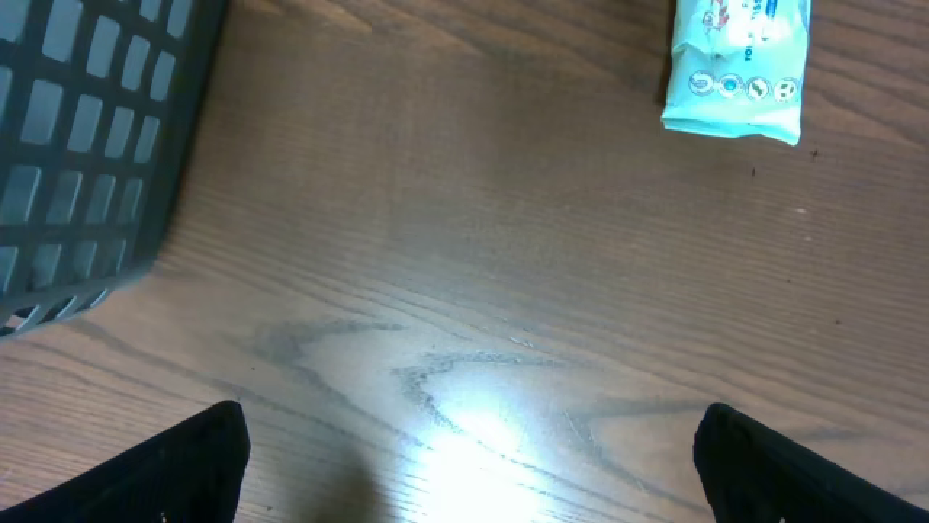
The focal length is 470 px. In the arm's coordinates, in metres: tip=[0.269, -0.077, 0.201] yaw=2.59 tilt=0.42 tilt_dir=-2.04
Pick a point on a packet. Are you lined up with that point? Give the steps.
Packet: at (741, 44)
Going straight down, the gripper lands at: (477, 302)
Gap right in the image ≈ 0.144 m
Gap up in the image ≈ 0.149 m
Image right, in the arm's axes = (cos(yaw), sin(yaw)) = (cos(2.59), sin(2.59)) = (-0.852, 0.524)
Image up, in the arm's axes = (-sin(yaw), cos(yaw)) = (-0.524, -0.852)
Move = gap right × image right + gap up × image up = 0.144 × (-0.852, 0.524) + 0.149 × (-0.524, -0.852) = (-0.201, -0.051) m
Goal = tip + move = (0.269, -0.077) + (-0.201, -0.051) = (0.068, -0.128) m
Length of the move = √((-0.201)² + (-0.051)²) = 0.207 m
Lined up (within 0.02 m)? 0.207 ≥ 0.02, so no
